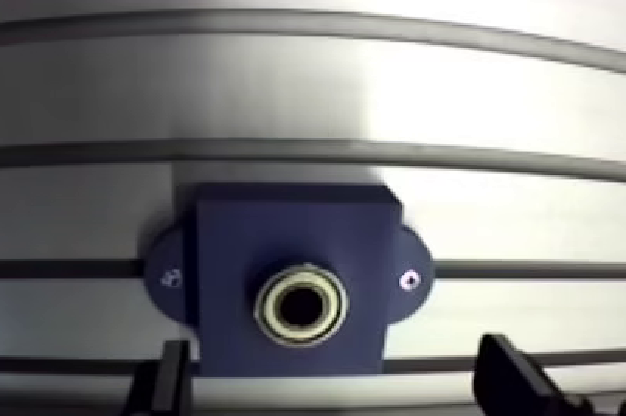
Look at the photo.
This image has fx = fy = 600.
[request] With a dark bar growing down from the image's top, would the bearing stay uncovered longer than the blue housing?
(A) no
(B) yes
[reply] (B) yes
[request] If this photo were turned upside down, which would then appear lower in it: the blue housing or the bearing?
(A) the bearing
(B) the blue housing
[reply] (B) the blue housing
